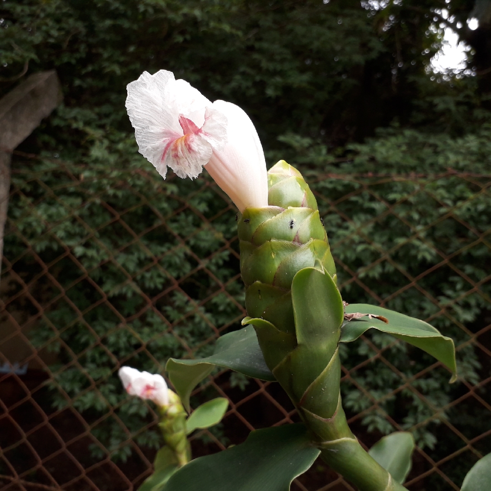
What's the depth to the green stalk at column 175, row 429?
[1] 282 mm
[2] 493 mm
[2]
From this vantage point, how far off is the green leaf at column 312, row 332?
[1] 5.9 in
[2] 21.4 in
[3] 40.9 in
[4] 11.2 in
[4]
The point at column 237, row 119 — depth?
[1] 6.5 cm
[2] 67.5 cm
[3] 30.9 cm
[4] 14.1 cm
[3]
